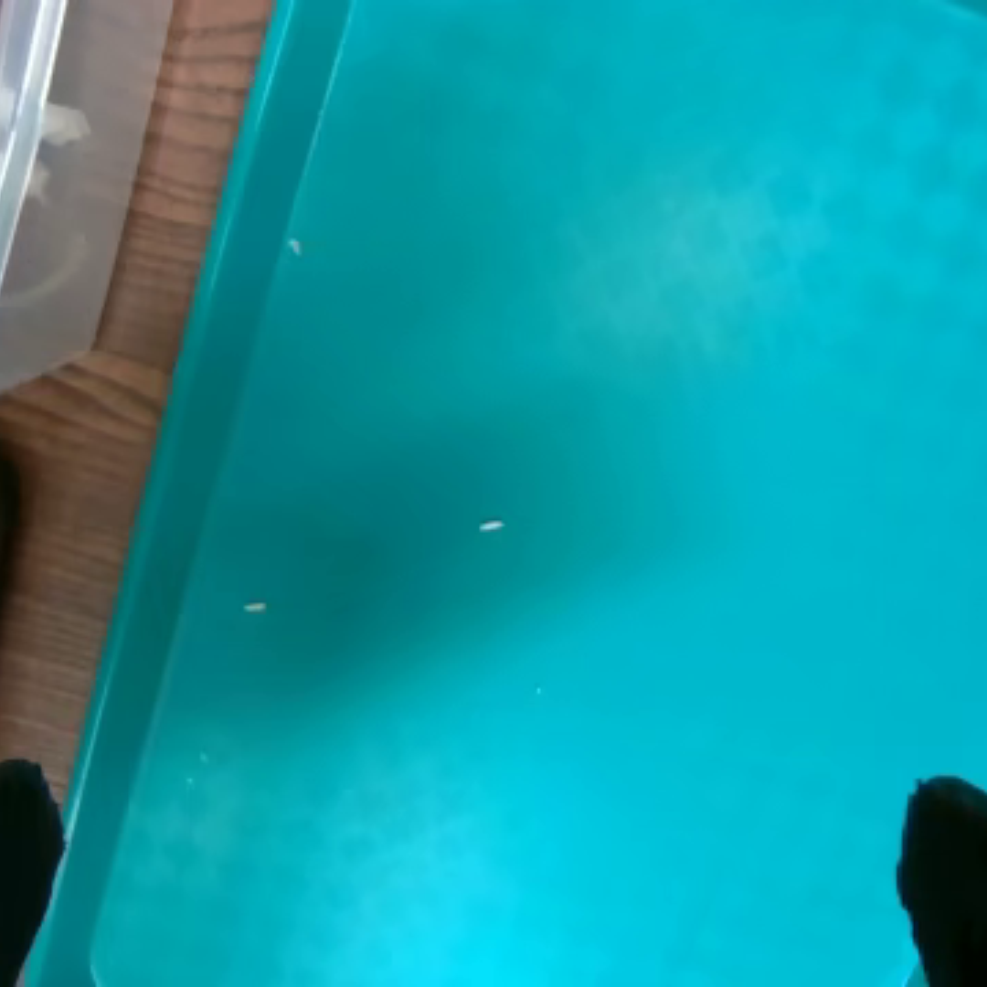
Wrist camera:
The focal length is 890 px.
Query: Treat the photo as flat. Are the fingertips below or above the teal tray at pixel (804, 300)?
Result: below
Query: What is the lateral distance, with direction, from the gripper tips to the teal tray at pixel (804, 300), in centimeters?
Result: right 9.2 cm
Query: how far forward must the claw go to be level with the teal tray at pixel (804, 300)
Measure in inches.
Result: around 7.1 in
